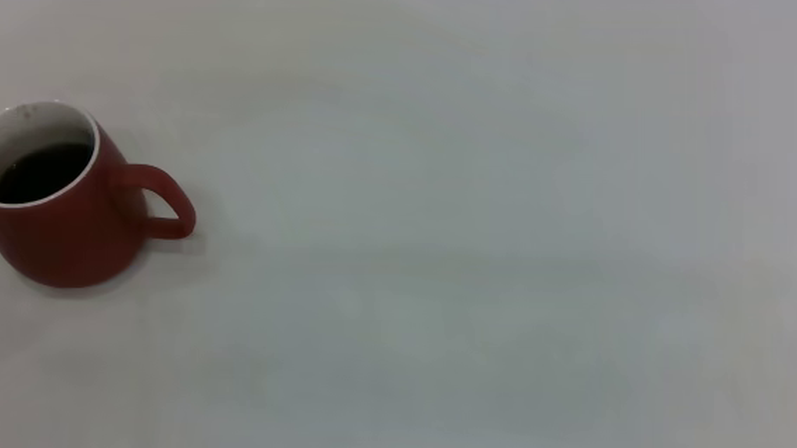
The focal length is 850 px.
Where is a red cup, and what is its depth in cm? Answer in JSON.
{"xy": [82, 233], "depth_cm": 52.8}
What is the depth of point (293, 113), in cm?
65.0
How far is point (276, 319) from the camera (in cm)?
56.0
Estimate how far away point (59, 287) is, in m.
0.57
